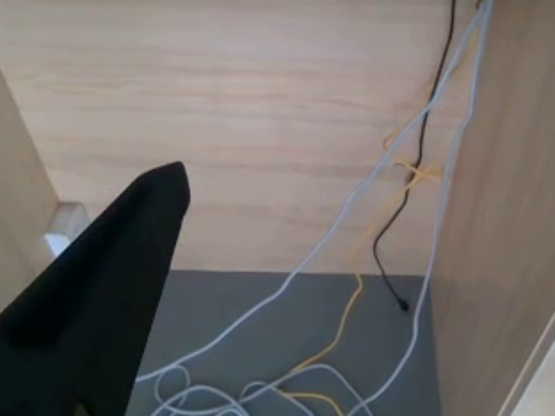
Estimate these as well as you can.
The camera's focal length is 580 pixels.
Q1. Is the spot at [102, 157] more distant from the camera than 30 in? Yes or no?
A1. yes

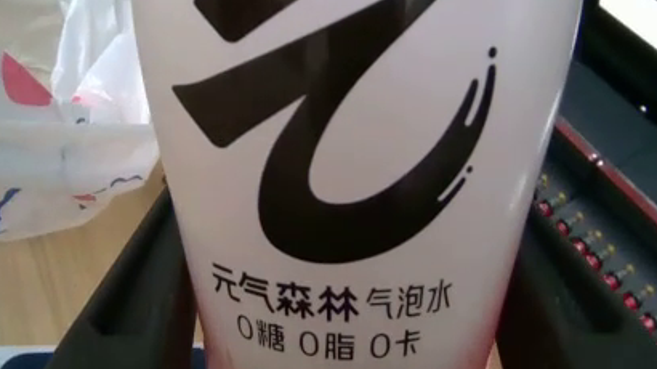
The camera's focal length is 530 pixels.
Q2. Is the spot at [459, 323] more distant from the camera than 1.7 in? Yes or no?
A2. yes

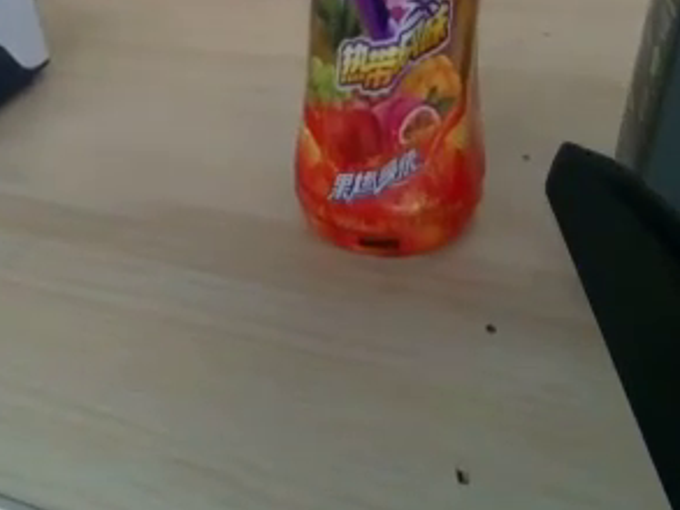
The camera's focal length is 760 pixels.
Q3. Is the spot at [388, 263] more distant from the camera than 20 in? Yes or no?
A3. no

